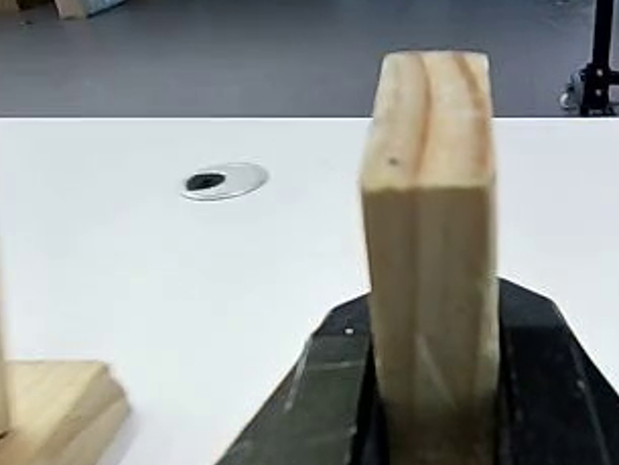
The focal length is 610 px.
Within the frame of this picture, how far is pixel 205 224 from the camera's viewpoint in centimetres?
36.0

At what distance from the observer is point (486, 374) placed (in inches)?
2.44

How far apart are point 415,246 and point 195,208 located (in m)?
0.329

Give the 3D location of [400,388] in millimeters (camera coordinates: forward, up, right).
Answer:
(64, -17, 10)

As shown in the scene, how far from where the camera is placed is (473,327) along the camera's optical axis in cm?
6.0

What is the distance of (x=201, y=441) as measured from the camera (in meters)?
0.223

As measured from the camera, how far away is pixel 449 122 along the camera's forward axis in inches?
2.53

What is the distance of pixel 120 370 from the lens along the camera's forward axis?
0.865 ft

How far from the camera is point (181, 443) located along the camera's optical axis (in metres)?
0.224

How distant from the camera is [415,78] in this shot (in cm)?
7.4

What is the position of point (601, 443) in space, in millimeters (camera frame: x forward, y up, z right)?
(55, -21, 28)

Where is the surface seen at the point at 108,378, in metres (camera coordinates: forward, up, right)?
(0.236, -0.053, -0.070)

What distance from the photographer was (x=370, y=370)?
0.069m
